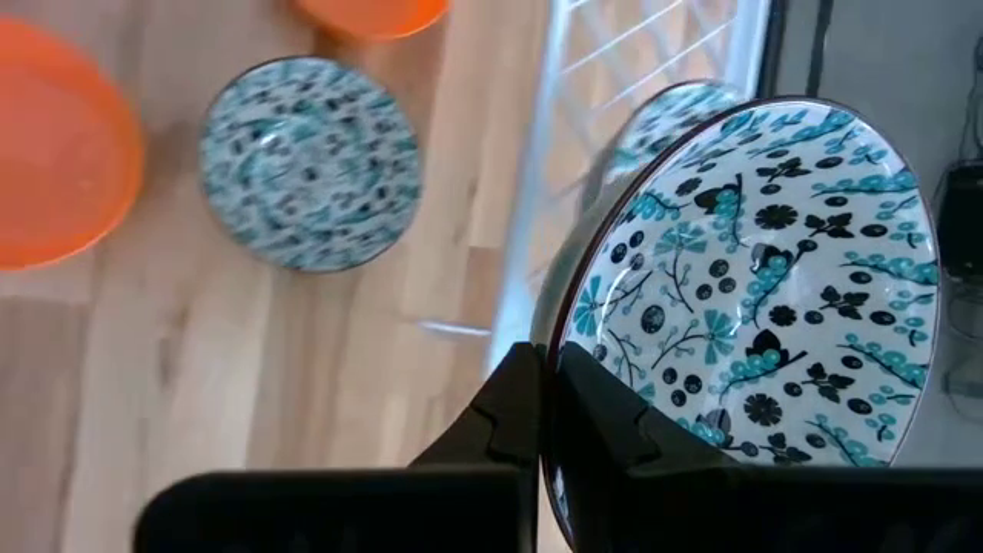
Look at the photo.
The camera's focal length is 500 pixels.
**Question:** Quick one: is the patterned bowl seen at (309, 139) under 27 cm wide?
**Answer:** yes

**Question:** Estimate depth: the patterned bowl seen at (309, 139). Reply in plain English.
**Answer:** It's about 32.0 cm away.

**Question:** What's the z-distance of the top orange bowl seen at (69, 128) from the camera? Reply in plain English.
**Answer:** Looks like 27.1 cm.

